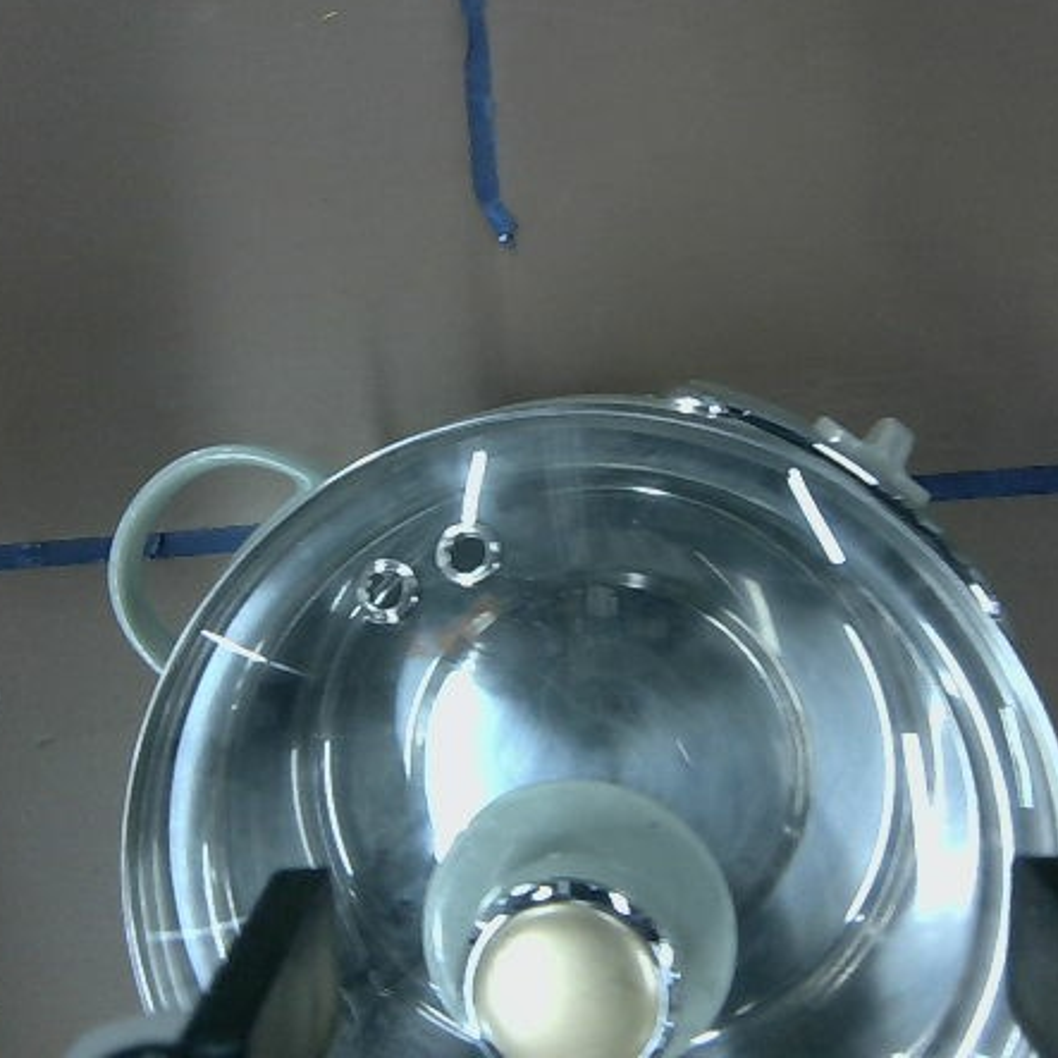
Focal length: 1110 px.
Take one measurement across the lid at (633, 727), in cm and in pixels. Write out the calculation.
Physical size ≈ 22.9 cm
Opposite edges: (144, 727), (1047, 727)
Size in pixels = 1047 − 144 = 903 px
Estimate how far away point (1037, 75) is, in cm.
39.5
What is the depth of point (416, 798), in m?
0.37
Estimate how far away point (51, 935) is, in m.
0.44
